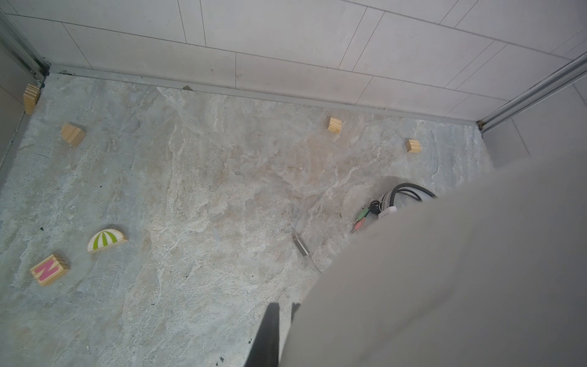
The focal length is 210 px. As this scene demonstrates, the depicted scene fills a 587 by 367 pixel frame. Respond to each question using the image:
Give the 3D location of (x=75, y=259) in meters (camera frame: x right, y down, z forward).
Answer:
(-0.328, 0.093, 0.321)

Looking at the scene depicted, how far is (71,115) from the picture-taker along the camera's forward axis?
1.285ft

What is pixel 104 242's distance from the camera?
0.324m

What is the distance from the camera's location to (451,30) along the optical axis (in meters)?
0.421

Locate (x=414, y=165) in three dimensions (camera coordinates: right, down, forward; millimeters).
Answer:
(341, -72, 535)

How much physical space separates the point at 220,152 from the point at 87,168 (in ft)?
0.757

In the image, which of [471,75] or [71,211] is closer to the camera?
[71,211]

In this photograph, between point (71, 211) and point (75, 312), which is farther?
point (71, 211)

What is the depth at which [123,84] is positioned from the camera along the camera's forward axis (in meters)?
0.435

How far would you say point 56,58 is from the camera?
1.395 feet

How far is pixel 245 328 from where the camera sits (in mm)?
340

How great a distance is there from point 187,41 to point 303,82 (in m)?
0.265

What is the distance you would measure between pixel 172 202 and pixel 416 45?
59.0 centimetres

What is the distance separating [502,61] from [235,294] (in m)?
0.767

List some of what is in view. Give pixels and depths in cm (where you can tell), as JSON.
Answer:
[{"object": "plug", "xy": [301, 246], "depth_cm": 40.4}, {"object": "blurred grey mass", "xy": [444, 270]}, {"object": "striped half-round", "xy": [107, 239], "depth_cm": 32.6}]

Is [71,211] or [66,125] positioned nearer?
[71,211]

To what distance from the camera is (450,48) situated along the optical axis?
454 mm

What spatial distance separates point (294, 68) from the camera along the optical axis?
1.575ft
